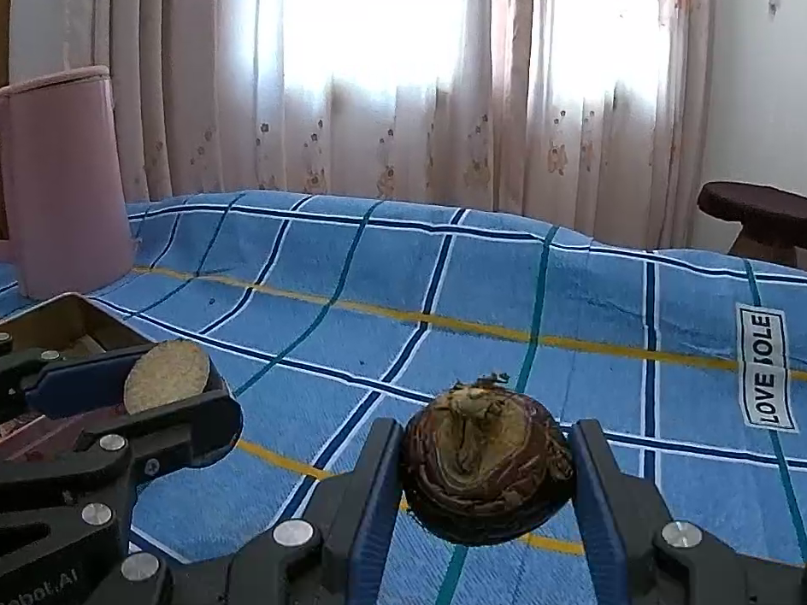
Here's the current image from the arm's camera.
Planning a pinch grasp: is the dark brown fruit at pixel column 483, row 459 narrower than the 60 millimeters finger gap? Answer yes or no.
yes
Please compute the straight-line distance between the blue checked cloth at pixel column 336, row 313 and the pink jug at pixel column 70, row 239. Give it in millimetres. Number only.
288
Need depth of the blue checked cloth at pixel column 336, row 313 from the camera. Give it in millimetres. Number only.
373
